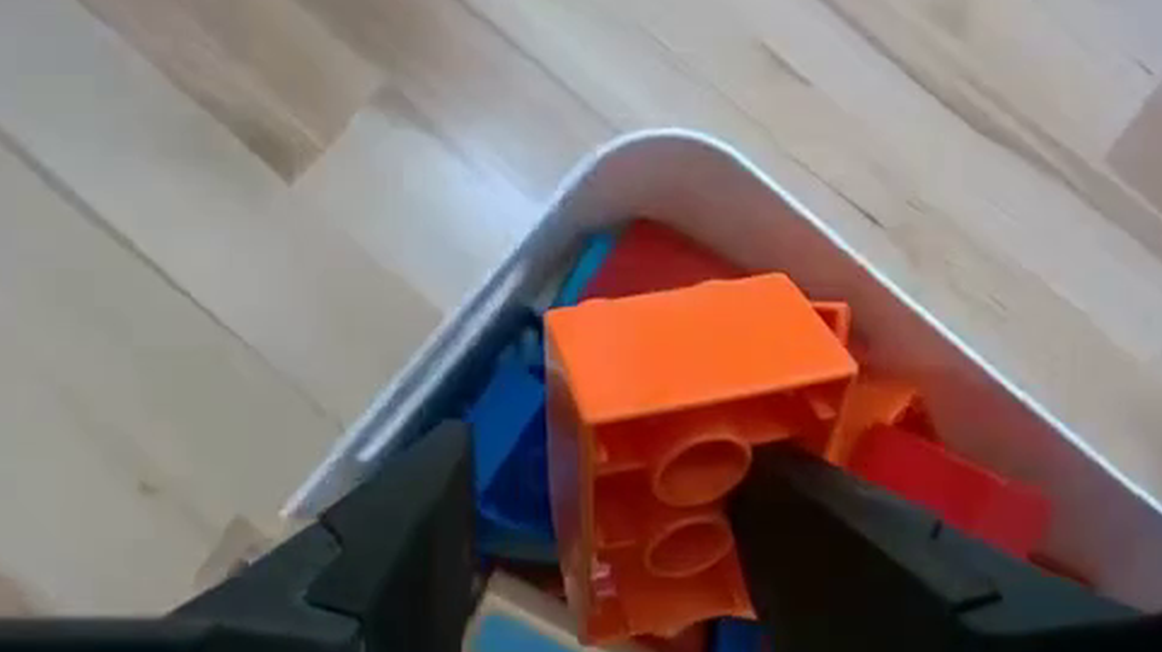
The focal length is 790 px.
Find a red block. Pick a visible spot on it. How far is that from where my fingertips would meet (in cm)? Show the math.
Where the fingertips would meet: pixel (609, 455), depth ≈ 10.9 cm
Red block: pixel (989, 505), depth ≈ 16.0 cm
Forward = object depth - fingertip depth = 16.0 - 10.9 = 5.1 cm
Right of the fingertips ≈ 8.3 cm
Down from the fingertips ≈ 1.9 cm
Total distance = sqrt(forward^2 + right^2 + down^2) = sqrt(5.1^2 + 8.3^2 + 1.9^2) = 9.9 cm
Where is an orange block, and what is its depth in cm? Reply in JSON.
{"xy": [699, 373], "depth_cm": 8.7}
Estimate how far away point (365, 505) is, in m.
0.079
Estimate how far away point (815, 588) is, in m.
0.079
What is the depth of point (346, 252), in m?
0.236
